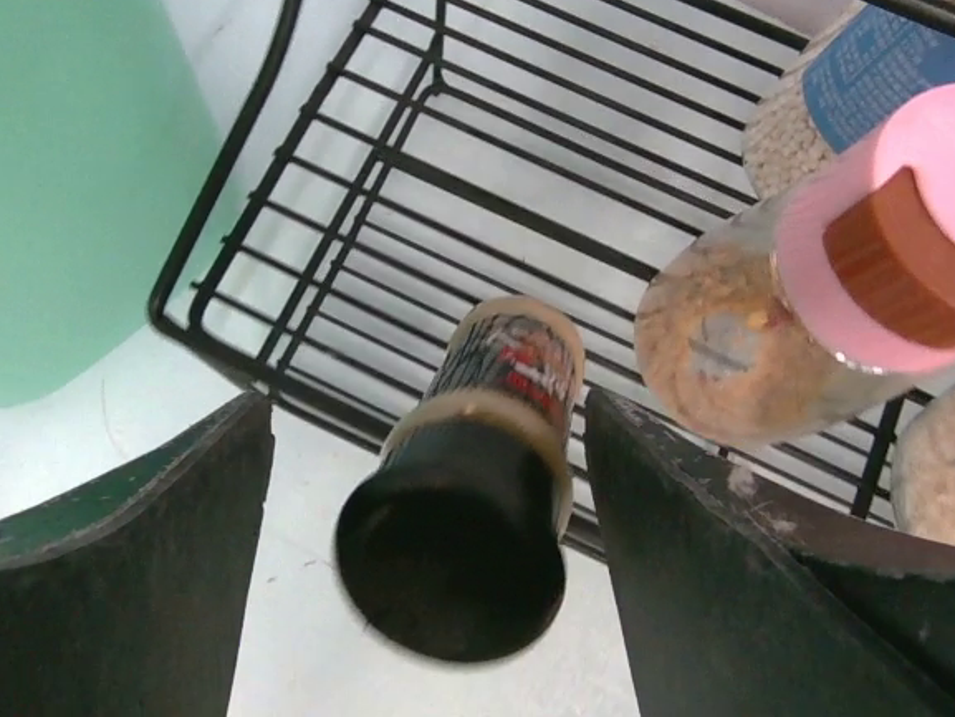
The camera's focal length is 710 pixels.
Prompt: In a left-right flipped copy of this picture, which side would the pink-lidded jar located at x=949, y=221 be on relative to the black cap located at x=474, y=487, left or right?
Response: left

Prompt: In a Ken Burns effect going from the pink-lidded jar located at x=949, y=221 to the black cap located at x=474, y=487, does the view drift right or left?
Response: left

